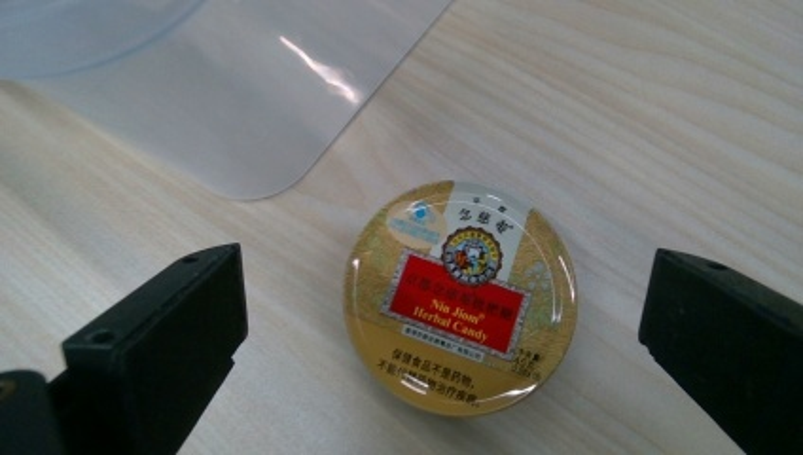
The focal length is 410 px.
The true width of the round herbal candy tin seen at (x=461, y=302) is 7 centimeters.
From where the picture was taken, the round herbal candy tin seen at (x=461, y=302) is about 12 centimeters away.
